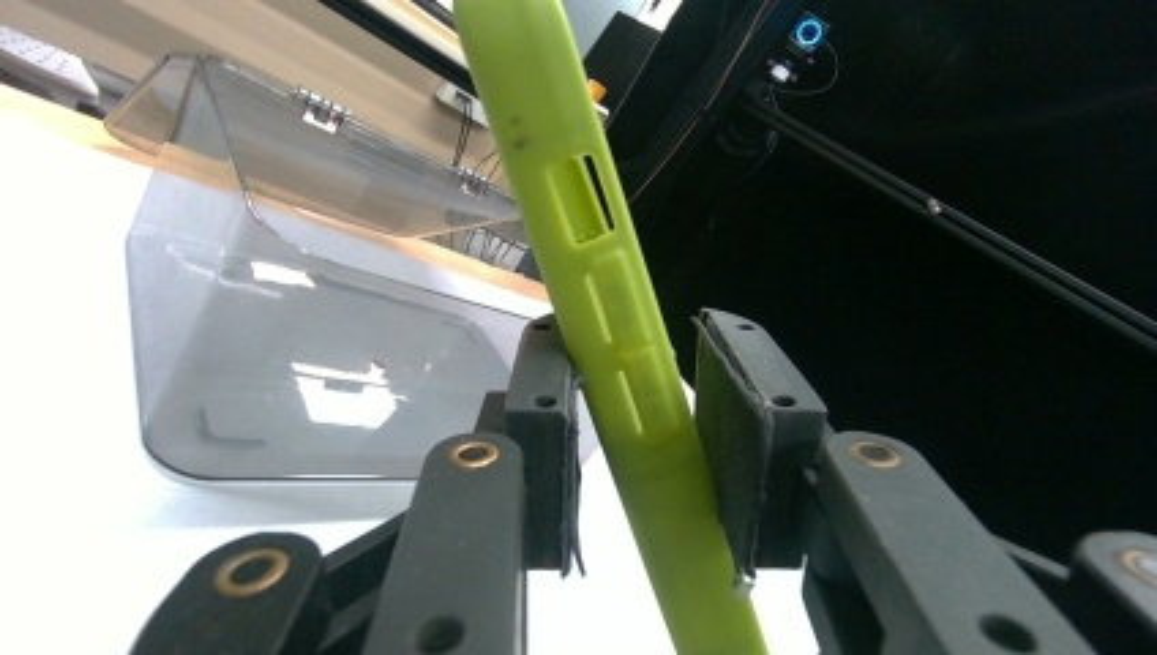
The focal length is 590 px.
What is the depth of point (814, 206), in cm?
137.4
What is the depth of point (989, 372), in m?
1.06
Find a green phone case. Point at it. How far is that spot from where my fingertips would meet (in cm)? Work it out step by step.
Where the fingertips would meet: pixel (630, 366), depth ≈ 11.4 cm
Green phone case: pixel (519, 47), depth ≈ 8.4 cm
Ahead = object depth - fingertip depth = 8.4 - 11.4 = -3.0 cm
Right of the fingertips ≈ -1.8 cm
Down from the fingertips ≈ -4.7 cm
Total distance = sqrt(ahead^2 + right^2 + down^2) = sqrt((-3.0)^2 + (-1.8)^2 + (-4.7)^2) = 5.9 cm
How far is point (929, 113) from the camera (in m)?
1.20
